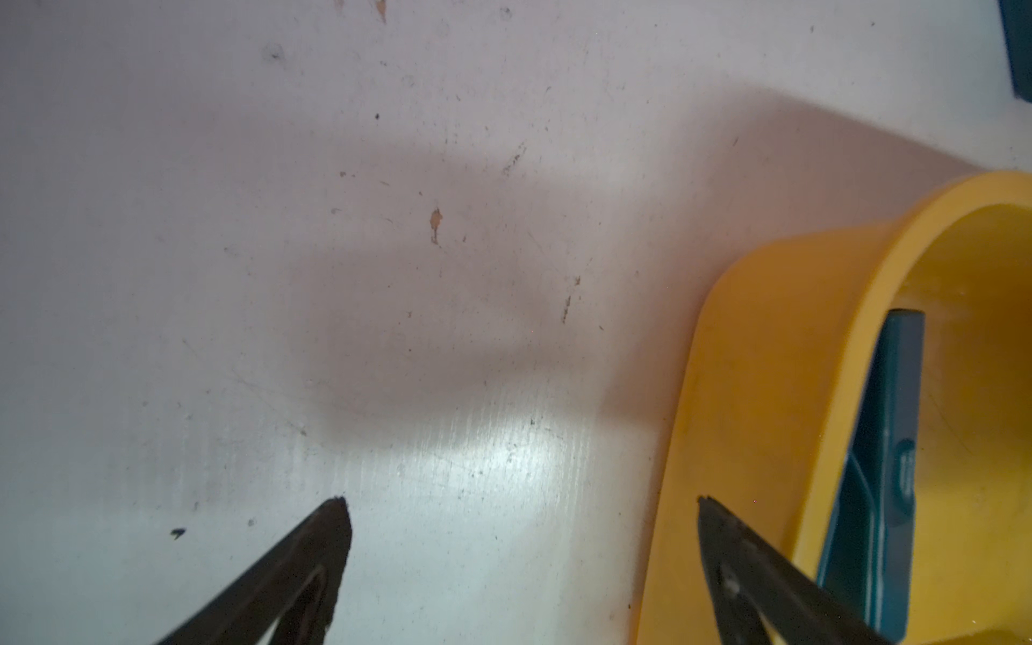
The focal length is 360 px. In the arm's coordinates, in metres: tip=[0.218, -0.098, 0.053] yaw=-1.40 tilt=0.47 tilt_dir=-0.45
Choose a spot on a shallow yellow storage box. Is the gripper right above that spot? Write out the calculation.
Shallow yellow storage box: pixel (793, 312)
Where the gripper would land: (485, 448)
Offset right in the image ≈ 0.075 m
Offset up in the image ≈ 0.050 m
Image right, in the arm's axes = (cos(yaw), sin(yaw)) = (cos(-1.40), sin(-1.40)) = (0.170, -0.985)
Image up, in the arm's axes = (-sin(yaw), cos(yaw)) = (0.985, 0.170)
Move = offset right × image right + offset up × image up = 0.075 × (0.170, -0.985) + 0.050 × (0.985, 0.170) = (0.062, -0.065) m
New position = tip + move = (0.218, -0.098) + (0.062, -0.065) = (0.280, -0.163) m
Length of the move = √(0.062² + (-0.065)²) = 0.090 m
Lined up (within 0.02 m)? 0.090 ≥ 0.02, so no
